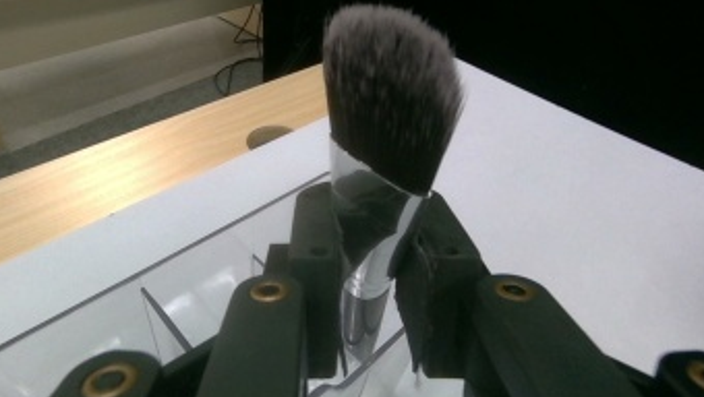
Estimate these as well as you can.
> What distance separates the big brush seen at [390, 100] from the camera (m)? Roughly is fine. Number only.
0.07
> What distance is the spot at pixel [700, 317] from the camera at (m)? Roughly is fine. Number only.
0.28
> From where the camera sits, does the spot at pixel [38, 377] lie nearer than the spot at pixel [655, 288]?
yes
